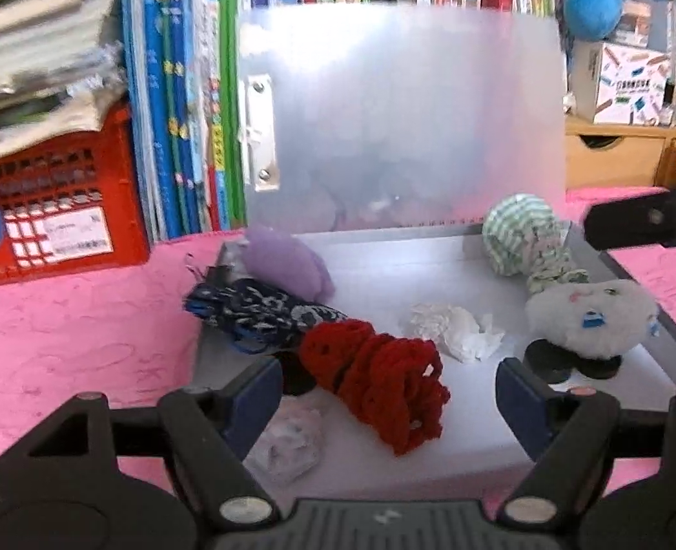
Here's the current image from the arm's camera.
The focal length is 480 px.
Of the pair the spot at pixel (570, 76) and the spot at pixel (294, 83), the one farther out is the spot at pixel (570, 76).
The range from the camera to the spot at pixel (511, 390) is 122 millimetres.
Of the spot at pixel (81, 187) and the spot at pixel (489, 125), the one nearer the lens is the spot at pixel (81, 187).
